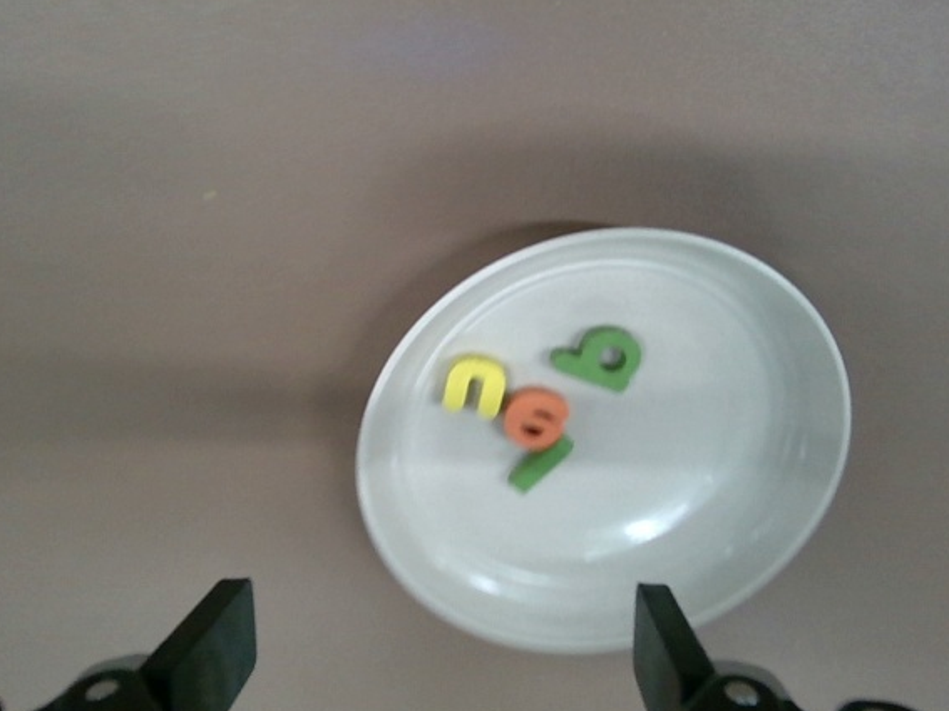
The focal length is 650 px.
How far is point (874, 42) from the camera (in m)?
0.222
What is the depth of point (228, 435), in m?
0.272
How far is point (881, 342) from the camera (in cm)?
27.1
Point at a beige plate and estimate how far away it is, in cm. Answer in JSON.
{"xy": [740, 512], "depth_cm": 29.3}
